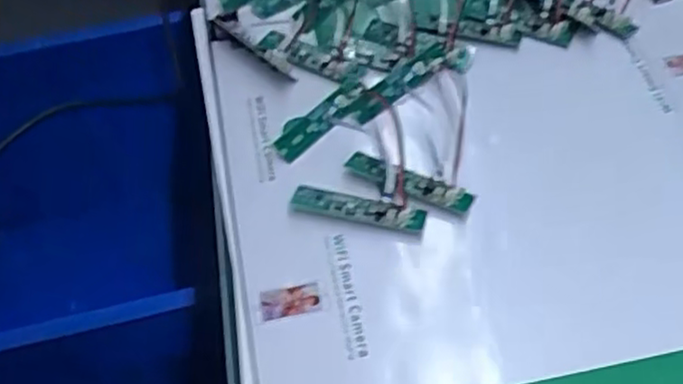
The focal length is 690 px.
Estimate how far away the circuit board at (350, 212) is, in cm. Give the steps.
Opposite edges: (291, 196), (426, 221)
Physical size ≈ 8.3 cm
Size in the image = √((426 − 291)² + (221 − 196)²) = 137 px
Depth = focal length × physical size / size in the image = 690 × 8.3 / 137 = 41.8 cm
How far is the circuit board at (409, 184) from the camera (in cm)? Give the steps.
Opposite edges: (345, 163), (470, 208)
Physical size ≈ 8.3 cm
Size in the image = √((470 − 345)² + (208 − 163)²) = 133 px
Depth = focal length × physical size / size in the image = 690 × 8.3 / 133 = 43.1 cm
